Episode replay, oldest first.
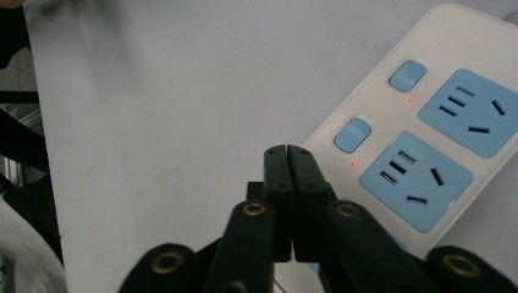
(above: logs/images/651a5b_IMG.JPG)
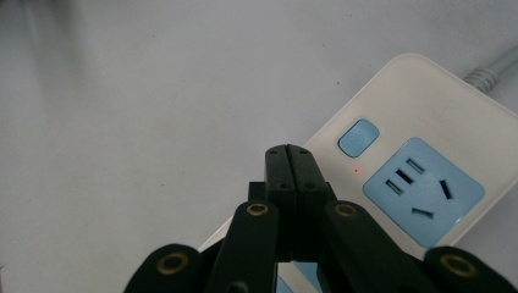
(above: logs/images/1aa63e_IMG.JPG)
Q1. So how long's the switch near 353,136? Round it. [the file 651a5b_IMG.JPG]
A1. 2 centimeters

